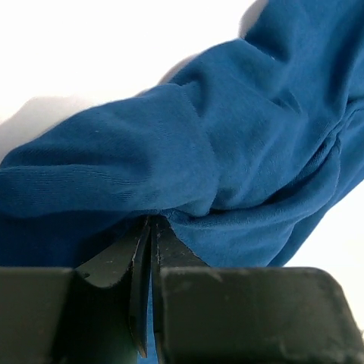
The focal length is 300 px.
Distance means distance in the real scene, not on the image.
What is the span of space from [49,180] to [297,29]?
0.120 meters

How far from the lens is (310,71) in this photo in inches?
5.99

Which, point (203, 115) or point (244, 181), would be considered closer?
point (203, 115)

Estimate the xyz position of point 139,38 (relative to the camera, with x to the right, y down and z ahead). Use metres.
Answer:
(-0.015, -0.051, 0.104)

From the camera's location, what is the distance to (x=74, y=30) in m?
0.094

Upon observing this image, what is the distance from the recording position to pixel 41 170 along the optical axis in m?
0.100

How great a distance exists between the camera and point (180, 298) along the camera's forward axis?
0.031 m

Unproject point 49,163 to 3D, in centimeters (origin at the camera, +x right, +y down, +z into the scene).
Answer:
(-4.8, -0.7, 10.4)

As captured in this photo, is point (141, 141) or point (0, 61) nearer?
point (0, 61)

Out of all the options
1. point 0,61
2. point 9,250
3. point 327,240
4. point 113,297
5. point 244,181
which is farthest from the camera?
point 327,240

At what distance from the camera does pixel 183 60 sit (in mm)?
117

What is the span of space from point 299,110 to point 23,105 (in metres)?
0.128

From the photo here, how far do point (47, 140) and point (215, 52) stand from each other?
74mm

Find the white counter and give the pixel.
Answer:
[31,60]

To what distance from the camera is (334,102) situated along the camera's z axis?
16.4cm

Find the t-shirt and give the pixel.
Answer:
(145, 151)

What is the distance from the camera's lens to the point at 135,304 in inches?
2.89

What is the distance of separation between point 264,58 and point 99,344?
0.124 m

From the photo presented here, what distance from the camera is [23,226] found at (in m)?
0.108
